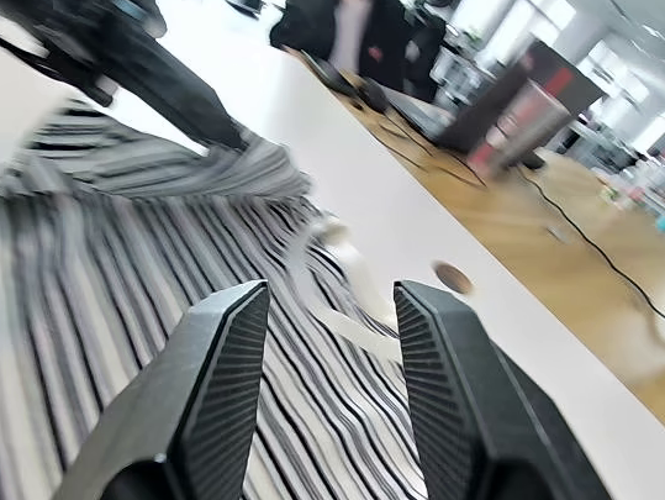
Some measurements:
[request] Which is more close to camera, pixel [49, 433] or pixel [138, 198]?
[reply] pixel [49, 433]
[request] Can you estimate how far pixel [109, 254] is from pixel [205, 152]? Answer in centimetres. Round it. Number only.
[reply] 8
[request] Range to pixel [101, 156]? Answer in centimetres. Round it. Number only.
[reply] 23
